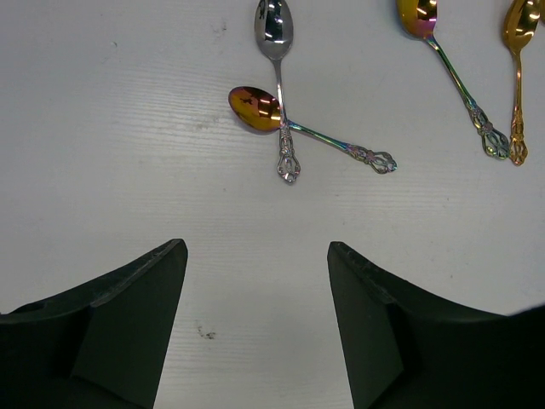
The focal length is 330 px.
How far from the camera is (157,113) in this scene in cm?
28.8

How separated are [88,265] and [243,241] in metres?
0.13

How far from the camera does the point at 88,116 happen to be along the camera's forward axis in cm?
28.2

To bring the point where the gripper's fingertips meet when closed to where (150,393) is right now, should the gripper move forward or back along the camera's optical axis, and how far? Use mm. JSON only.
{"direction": "back", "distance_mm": 42}

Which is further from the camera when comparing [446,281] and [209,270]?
[446,281]

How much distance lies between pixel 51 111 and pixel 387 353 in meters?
0.32

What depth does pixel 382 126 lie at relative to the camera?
30.8 cm

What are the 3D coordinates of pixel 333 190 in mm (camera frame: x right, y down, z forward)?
(58, -18, 303)

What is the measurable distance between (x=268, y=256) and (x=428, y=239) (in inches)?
6.00

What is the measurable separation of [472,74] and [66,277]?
1.360ft

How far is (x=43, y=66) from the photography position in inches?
10.97

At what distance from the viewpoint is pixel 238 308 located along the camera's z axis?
29.4 centimetres

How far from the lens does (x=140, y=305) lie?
9.9 centimetres

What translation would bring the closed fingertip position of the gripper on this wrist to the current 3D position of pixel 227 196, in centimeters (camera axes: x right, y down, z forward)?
(-3.1, -2.9, 14.4)

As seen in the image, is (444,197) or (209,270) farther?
(444,197)

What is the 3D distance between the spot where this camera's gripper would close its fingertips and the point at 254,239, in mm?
147

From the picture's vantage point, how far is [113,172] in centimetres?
28.4

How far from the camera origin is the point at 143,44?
0.29 metres

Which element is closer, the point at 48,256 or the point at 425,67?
the point at 48,256

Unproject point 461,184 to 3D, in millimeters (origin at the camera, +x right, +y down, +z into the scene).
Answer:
(184, -24, 316)

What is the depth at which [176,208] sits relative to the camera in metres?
0.29

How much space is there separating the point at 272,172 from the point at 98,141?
152 mm

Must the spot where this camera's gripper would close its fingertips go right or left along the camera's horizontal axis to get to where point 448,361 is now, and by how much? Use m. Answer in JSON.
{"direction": "right", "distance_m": 0.035}

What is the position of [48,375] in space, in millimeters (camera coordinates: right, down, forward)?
(-40, 30, 60)

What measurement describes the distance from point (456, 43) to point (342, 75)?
0.389 feet
